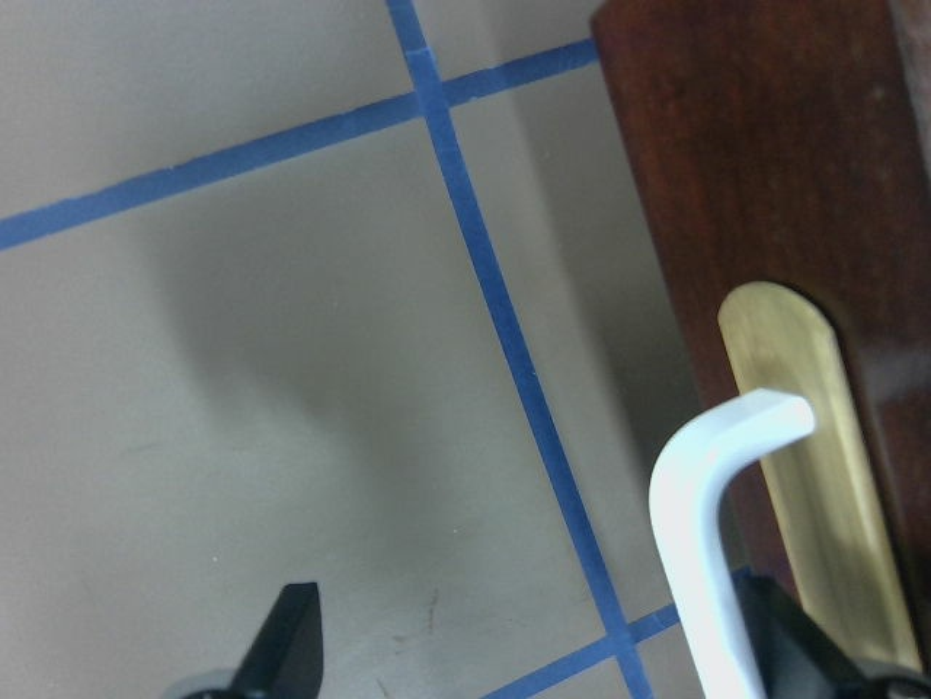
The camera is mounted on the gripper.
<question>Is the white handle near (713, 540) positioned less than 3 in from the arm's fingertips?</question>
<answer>yes</answer>
